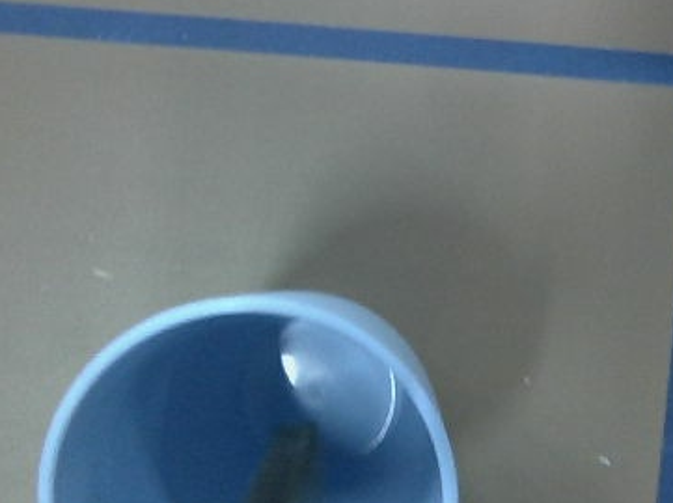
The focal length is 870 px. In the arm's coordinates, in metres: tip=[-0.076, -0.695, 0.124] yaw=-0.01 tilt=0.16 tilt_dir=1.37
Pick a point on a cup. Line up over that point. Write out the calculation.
Cup: at (164, 425)
Going straight down, the gripper lands at: (480, 369)
Error right in the image ≈ -0.077 m
Error up in the image ≈ -0.003 m
Image right, in the arm's axes = (cos(yaw), sin(yaw)) = (cos(-0.01), sin(-0.01)) = (1.000, -0.010)
Image up, in the arm's axes = (-sin(yaw), cos(yaw)) = (0.010, 1.000)
Move = error right × image right + error up × image up = -0.077 × (1.000, -0.010) + (-0.003) × (0.010, 1.000) = (-0.077, -0.002) m
New position = tip + move = (-0.076, -0.695) + (-0.077, -0.002) = (-0.153, -0.697) m
Length of the move = √((-0.077)² + (-0.002)²) = 0.077 m
Lined up before the move (within 0.02 m)? 0.077 ≥ 0.02, so no
